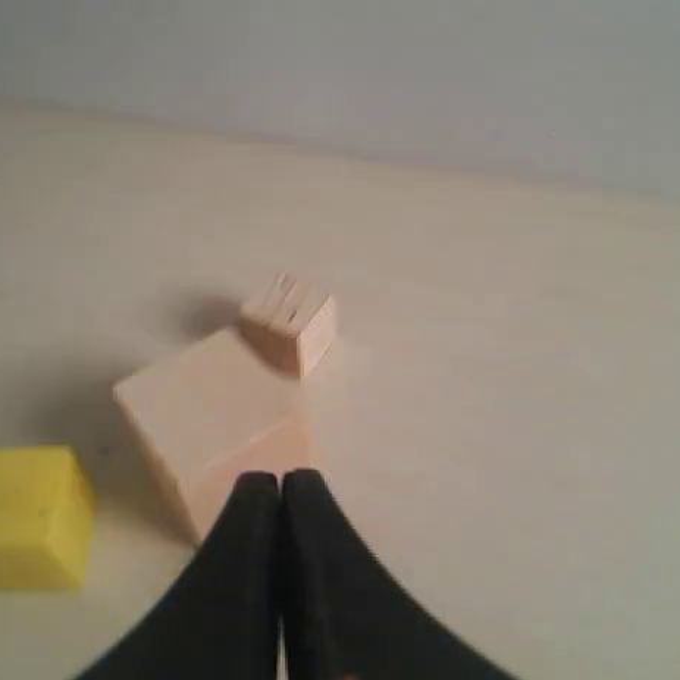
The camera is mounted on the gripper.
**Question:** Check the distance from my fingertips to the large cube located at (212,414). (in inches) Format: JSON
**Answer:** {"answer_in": 10.5}

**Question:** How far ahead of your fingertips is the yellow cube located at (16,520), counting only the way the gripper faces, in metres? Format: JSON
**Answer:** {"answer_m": 0.213}

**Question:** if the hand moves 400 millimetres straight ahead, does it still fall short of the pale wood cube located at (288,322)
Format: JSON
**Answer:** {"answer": false}

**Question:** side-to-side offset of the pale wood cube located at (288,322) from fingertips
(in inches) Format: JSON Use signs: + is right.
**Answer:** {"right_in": 0.5}

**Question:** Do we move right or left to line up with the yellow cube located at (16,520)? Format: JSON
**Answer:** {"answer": "left"}

